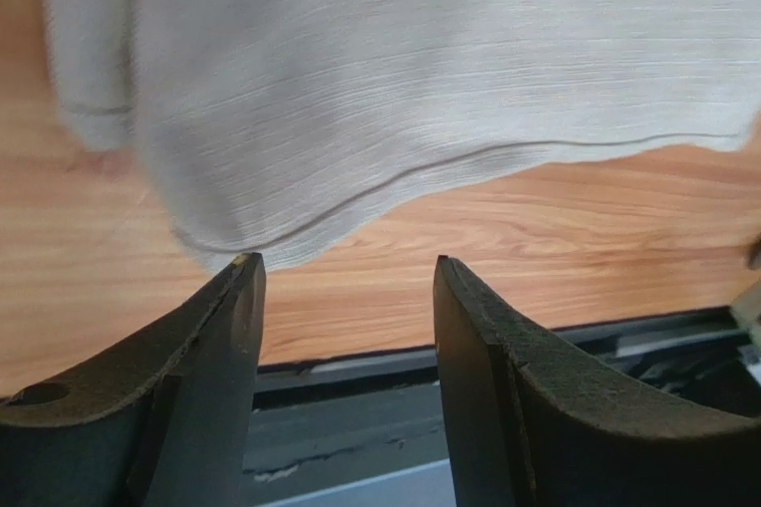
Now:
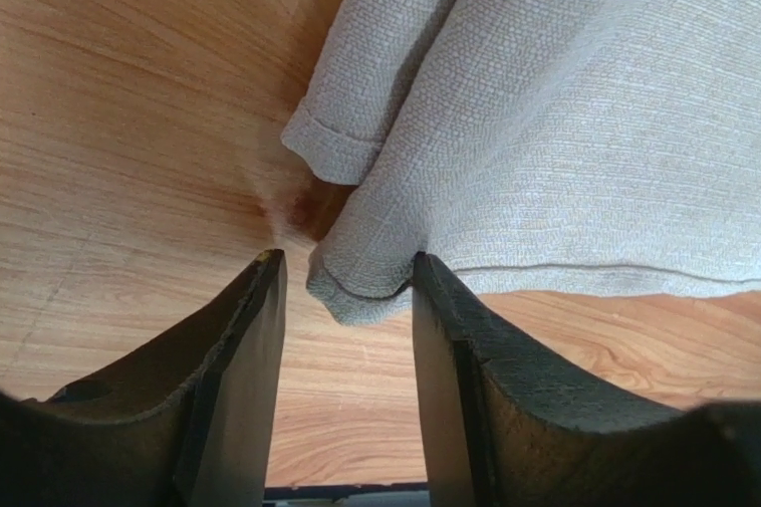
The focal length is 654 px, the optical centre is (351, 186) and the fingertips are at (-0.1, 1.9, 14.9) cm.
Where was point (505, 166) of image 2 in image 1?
[295, 103]
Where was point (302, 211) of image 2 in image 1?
[108, 162]
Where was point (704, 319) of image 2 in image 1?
[615, 182]
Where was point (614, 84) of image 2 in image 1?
out of view
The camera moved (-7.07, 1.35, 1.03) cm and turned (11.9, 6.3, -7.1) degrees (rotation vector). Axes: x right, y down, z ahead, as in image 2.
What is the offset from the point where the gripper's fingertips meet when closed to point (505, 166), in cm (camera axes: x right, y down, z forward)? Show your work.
Same point in image 1: (295, 103)
Lens distortion: small
Corrected for the turn = (295, 103) rotated by (-11.9, -6.3, 7.1) degrees = (224, 228)
Parallax in x = 224 − 505 = -281 px
Pixels from centre = 224 − 351 = -127 px
Depth = (focal length × move right − pixels from centre × move ahead) ÷ parallax = (654 × (-7.07) − (-127) × 1.03) ÷ (-281) = (-4623.78 − (-130.81)) ÷ (-281) = -4492.97 ÷ (-281) = 16.0 cm
Right of the camera = (x − centre x) × depth ÷ focal length = (505 − 351) × 16.0 ÷ 654 = 3.8 cm
Down from the camera = (y − centre y) × depth ÷ focal length = (166 − 186) × 16.0 ÷ 654 = -0.5 cm
From the fingertips = (right, down, depth) − fingertips = (3.8, -0.5, 16.0) − (-0.1, 1.9, 14.9) = (3.9, -2.4, 1.1) cm
Between the fingers? no
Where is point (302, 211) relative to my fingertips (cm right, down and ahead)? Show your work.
Same point in image 1: (108, 162)
Lens distortion: small
Corrected for the turn = (108, 162) rotated by (-11.9, -6.3, 7.1) degrees = (16, 264)
Parallax in x = 16 − 302 = -286 px
Pixels from centre = 16 − 351 = -335 px
Depth = (focal length × move right − pixels from centre × move ahead) ÷ parallax = (654 × (-7.07) − (-335) × 1.03) ÷ (-286) = (-4623.78 − (-345.05)) ÷ (-286) = -4278.73 ÷ (-286) = 15.0 cm
Right of the camera = (x − centre x) × depth ÷ focal length = (302 − 351) × 15.0 ÷ 654 = -1.1 cm
Down from the camera = (y − centre y) × depth ÷ focal length = (211 − 186) × 15.0 ÷ 654 = 0.6 cm
From the fingertips = (right, down, depth) − fingertips = (-1.1, 0.6, 15.0) − (-0.1, 1.9, 14.9) = (-1.0, -1.3, 0.1) cm
Between the fingers? maybe
